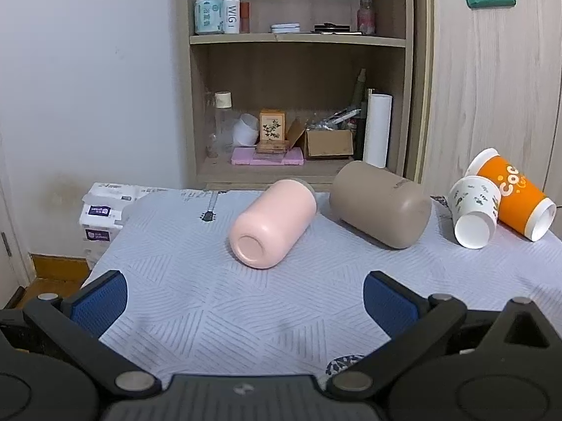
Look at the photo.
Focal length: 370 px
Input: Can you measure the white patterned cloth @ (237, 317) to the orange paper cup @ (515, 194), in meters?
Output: Straight line: 0.390 meters.
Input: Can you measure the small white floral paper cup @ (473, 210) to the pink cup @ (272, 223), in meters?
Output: Straight line: 0.238 meters.
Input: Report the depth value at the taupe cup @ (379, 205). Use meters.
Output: Roughly 0.378 meters.
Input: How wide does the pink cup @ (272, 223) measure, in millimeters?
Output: Something like 61 millimeters.
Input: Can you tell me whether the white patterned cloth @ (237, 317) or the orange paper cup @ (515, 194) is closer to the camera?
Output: The white patterned cloth is the nearer one.
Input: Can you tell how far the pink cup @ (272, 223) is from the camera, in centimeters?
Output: 35.2 centimeters, roughly.
